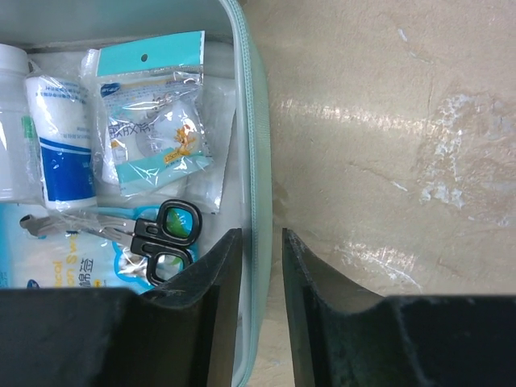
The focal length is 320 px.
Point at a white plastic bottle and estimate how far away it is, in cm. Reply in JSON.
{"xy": [18, 159], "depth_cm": 19.7}
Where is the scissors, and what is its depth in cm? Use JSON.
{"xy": [149, 238], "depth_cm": 21.2}
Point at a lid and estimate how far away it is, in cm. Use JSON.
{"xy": [13, 56], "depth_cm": 19.9}
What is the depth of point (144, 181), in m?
0.200
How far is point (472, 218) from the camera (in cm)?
21.6
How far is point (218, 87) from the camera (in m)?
0.204
